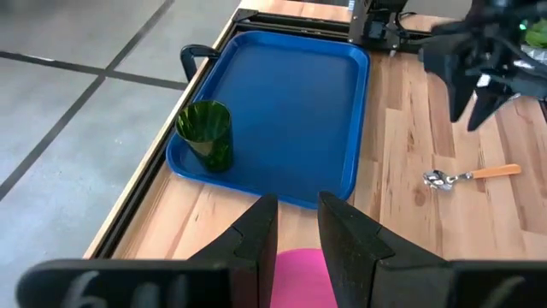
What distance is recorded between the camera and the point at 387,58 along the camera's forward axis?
696 mm

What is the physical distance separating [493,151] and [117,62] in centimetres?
235.4

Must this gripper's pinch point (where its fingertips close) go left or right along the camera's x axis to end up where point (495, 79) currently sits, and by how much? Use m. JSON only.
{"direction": "right", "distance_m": 0.255}

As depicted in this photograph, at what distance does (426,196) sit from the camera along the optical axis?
0.483 metres

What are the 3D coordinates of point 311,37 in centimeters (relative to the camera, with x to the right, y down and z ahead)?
(9.6, -31.7, 73.4)

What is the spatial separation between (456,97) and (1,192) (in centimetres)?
208.0

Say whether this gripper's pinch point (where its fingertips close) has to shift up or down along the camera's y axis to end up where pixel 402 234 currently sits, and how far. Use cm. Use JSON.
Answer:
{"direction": "down", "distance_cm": 10.8}

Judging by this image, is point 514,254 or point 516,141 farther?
point 516,141

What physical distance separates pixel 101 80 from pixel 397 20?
2.032 metres

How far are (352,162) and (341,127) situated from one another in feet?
0.325

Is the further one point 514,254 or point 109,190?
point 109,190

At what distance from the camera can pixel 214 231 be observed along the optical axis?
18.09 inches

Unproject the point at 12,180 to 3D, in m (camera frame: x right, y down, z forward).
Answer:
(-1.467, 0.136, 1.527)

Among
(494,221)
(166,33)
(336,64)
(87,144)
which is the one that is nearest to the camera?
(494,221)

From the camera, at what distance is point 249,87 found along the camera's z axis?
25.42 inches

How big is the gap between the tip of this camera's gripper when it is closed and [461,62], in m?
0.319

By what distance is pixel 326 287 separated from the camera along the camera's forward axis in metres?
0.390

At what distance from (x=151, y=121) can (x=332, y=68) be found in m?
1.399

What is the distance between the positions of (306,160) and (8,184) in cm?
183.0

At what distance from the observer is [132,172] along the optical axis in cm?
152.9

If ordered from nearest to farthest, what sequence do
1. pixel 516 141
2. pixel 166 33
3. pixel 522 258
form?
pixel 522 258 → pixel 516 141 → pixel 166 33

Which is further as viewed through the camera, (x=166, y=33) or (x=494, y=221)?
(x=166, y=33)

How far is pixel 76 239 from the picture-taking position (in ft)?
4.345

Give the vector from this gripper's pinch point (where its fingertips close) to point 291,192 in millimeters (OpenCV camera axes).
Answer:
(17, 45, 382)

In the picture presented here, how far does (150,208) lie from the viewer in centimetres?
48.5

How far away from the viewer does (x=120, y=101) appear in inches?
72.53

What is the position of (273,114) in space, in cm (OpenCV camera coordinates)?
(-0.4, -9.1, 59.8)
